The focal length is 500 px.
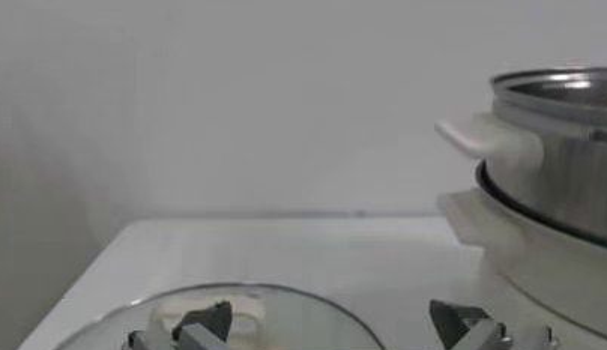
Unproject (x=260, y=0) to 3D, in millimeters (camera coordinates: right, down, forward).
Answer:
(-53, -215, 620)

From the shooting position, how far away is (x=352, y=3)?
0.618 metres

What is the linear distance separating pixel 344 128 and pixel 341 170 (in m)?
0.059

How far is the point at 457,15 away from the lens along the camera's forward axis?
620 mm

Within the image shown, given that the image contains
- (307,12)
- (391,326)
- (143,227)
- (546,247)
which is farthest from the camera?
(143,227)

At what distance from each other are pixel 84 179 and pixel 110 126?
88 mm

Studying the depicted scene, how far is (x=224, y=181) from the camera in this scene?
69.1cm

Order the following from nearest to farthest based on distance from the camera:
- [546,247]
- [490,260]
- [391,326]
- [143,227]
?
[546,247] < [490,260] < [391,326] < [143,227]

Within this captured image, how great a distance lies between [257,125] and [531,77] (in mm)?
357

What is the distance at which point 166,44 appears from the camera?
63.8cm

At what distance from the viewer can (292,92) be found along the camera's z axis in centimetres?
65.3

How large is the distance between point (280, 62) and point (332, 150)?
0.136 m

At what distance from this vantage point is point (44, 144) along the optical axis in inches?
26.79

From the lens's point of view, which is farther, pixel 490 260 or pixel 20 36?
pixel 20 36

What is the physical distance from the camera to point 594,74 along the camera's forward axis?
43.4cm

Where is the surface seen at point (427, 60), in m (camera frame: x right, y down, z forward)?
(0.159, -0.146, 0.638)

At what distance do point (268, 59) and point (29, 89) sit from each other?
321 millimetres

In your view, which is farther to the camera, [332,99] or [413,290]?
[332,99]

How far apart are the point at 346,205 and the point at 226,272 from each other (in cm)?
21.9

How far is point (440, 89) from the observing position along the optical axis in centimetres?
64.9

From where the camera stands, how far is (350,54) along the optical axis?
63.7 centimetres

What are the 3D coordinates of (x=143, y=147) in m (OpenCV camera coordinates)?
(-0.219, -0.037, 0.679)

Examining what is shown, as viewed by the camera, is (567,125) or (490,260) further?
(490,260)
